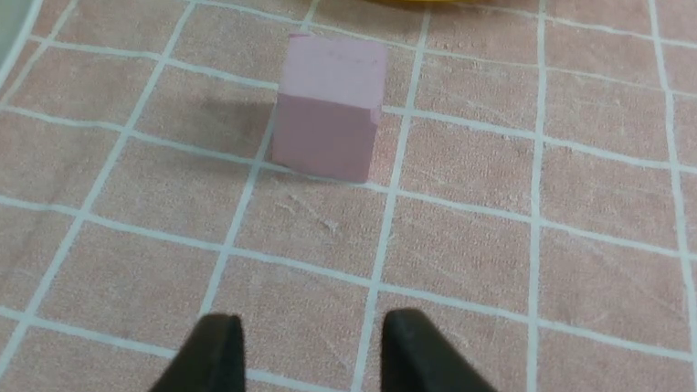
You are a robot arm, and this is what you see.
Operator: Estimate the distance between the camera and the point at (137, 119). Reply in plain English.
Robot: Around 11.5 inches.
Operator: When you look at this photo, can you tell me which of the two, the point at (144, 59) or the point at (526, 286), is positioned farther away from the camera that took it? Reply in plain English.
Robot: The farther one is the point at (144, 59).
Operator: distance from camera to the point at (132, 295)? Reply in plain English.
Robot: About 9.6 inches.
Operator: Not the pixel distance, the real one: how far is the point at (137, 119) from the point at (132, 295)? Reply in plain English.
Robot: Around 3.0 inches.
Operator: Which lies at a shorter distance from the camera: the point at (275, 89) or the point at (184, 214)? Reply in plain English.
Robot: The point at (184, 214).
